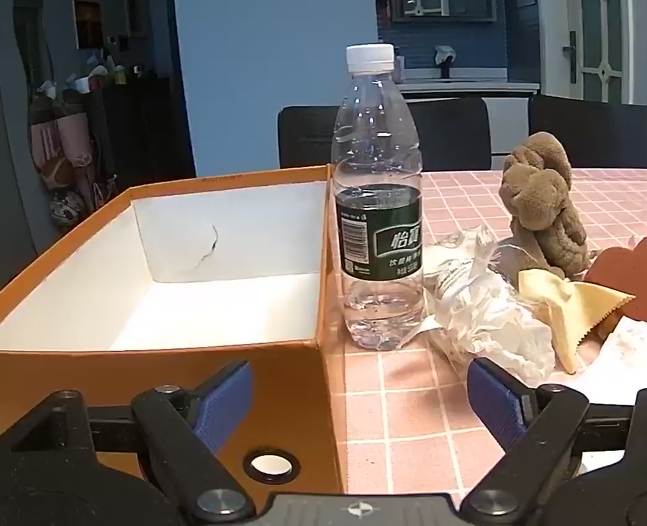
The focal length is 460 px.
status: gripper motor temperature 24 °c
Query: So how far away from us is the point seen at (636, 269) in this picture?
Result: Close to 31.4 centimetres.
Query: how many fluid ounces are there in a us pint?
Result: there are 16 us fluid ounces in a us pint.
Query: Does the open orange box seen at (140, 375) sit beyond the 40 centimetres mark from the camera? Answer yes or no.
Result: No.
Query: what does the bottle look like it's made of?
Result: it looks like it's made of clear plastic.
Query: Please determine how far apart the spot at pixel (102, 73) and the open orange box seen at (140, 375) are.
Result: Just about 334.6 centimetres.
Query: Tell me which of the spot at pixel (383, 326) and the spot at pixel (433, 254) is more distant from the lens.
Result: The spot at pixel (433, 254) is further away.
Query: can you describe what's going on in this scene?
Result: a gripper with two blue-padded jaws is facing a table with an open box, a plastic bottle, some crumpled white material and a brown fuzzy object on it. behind the table there are dark chairs, a blue wall and what looks like a kitchen area.
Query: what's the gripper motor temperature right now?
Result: the gripper motor is at 24 °c.
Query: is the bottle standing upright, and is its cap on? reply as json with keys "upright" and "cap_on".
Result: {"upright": true, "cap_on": true}
